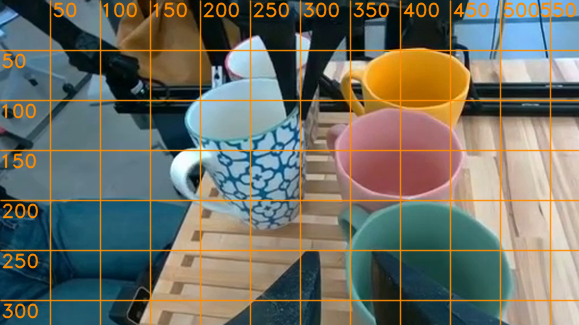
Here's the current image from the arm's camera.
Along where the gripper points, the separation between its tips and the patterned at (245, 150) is 13.8 cm.
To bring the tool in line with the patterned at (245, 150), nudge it left.
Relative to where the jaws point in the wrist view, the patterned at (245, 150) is 0.4 cm up.
